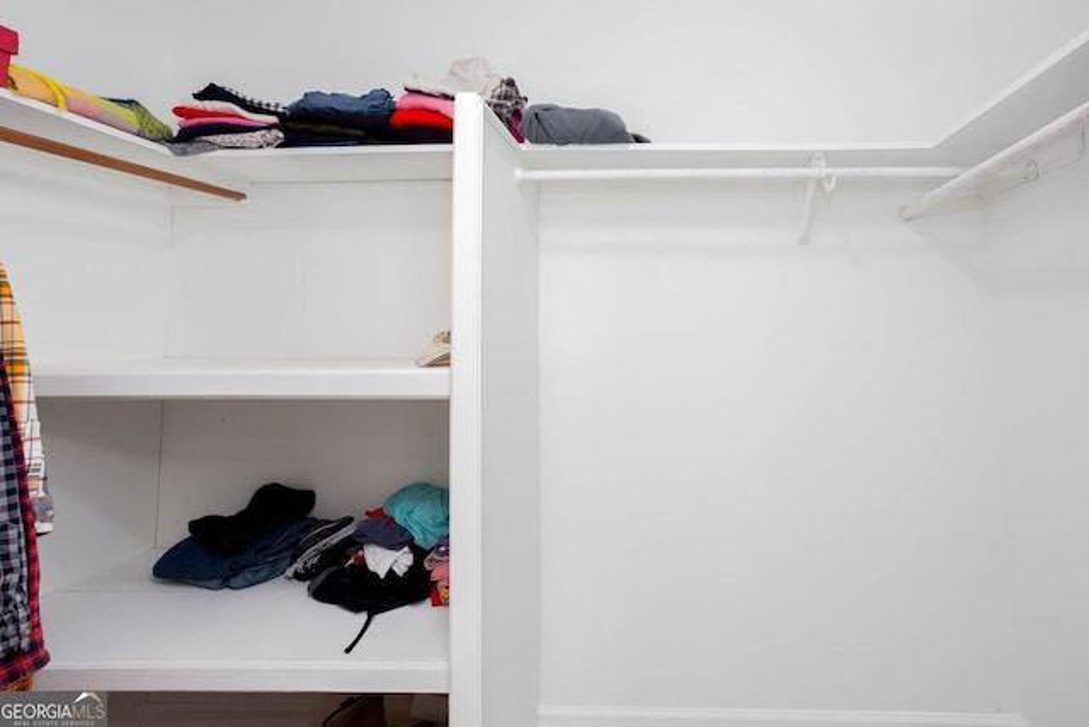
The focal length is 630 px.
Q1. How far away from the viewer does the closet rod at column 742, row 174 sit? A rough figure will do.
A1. 1.5 m

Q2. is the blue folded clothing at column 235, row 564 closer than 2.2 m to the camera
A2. yes

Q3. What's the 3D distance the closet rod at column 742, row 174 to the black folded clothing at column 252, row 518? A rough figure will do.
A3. 1.5 m

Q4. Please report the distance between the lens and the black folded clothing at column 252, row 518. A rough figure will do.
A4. 1.6 m

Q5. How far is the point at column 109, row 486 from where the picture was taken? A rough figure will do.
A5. 1.6 m

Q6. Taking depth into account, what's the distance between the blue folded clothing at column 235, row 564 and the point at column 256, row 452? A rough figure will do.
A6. 0.3 m

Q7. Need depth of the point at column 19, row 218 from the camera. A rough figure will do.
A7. 1.4 m

